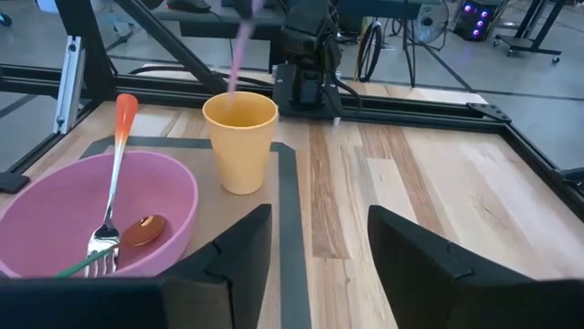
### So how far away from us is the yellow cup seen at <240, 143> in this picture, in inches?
11.9 inches

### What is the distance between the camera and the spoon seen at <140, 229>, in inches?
11.6 inches

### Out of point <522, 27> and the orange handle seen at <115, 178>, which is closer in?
the orange handle seen at <115, 178>

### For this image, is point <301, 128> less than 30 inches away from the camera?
yep

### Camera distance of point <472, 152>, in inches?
18.9 inches

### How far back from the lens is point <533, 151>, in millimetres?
469 millimetres

